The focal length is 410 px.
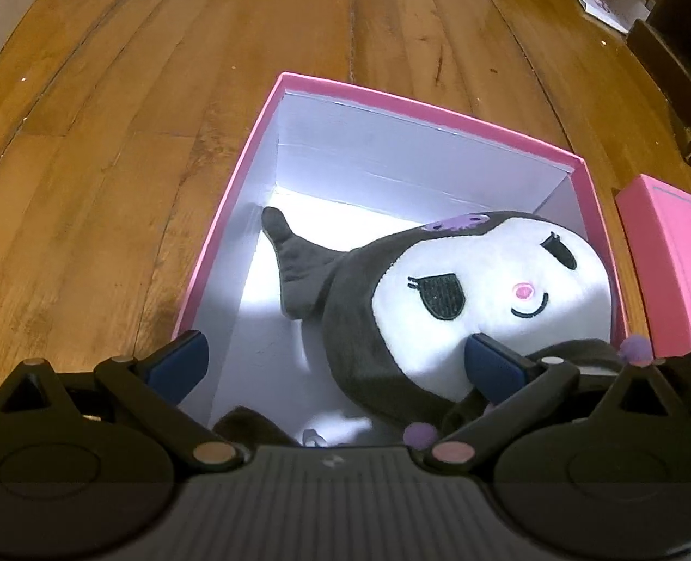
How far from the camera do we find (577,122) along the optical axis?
0.439m

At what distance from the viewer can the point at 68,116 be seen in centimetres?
28.8

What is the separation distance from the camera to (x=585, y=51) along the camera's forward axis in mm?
577

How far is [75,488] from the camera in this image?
0.047m

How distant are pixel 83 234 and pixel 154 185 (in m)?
0.066

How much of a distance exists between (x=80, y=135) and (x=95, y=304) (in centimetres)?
16.4

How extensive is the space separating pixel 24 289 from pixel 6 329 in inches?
1.25

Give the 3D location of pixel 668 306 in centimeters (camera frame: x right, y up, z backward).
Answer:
(29.5, -3.1, -28.5)

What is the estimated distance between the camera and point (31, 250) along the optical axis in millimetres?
231

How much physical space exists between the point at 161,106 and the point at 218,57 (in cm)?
9.0

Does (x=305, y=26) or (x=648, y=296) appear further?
(x=305, y=26)

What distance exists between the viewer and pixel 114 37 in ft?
1.142

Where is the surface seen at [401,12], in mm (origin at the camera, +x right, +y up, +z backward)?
(81, 365, -470)

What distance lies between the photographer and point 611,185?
0.394m

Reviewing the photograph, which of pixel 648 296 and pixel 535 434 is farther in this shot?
pixel 648 296

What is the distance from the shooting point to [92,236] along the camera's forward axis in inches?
9.73

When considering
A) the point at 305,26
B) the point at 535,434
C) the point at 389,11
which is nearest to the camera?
the point at 535,434

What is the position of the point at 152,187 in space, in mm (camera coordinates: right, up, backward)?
(-143, 67, -274)

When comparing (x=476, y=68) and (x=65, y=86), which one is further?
(x=476, y=68)

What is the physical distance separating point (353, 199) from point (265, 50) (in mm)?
227

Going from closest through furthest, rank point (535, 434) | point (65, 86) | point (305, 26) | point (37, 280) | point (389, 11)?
point (535, 434), point (37, 280), point (65, 86), point (305, 26), point (389, 11)

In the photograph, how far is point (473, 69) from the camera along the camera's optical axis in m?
0.434

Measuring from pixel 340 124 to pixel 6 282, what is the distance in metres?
0.258
